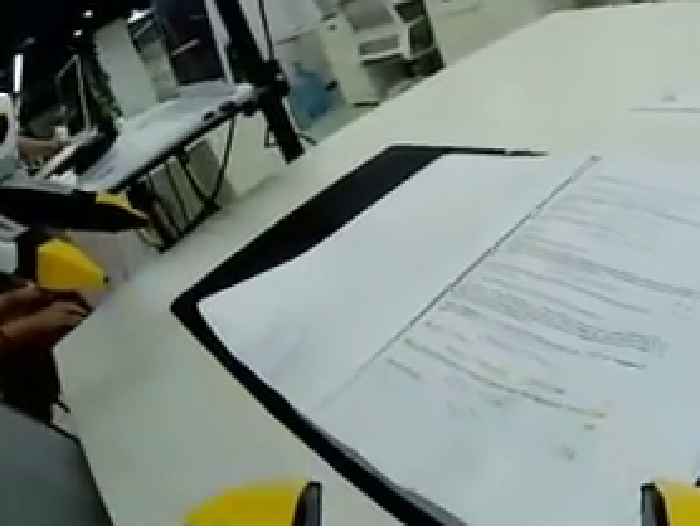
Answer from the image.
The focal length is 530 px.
distance camera to the surface at (x=426, y=255): 37.9 cm.
the surface at (x=467, y=325) observed depth: 29.2 cm.
further back: the surface at (x=275, y=414) or the surface at (x=451, y=28): The surface at (x=451, y=28).
lens-to-surface at (x=192, y=124) distance: 61.2 cm.
the surface at (x=185, y=363) depth: 41.3 cm.
the surface at (x=439, y=368) distance from viewpoint: 27.3 cm.
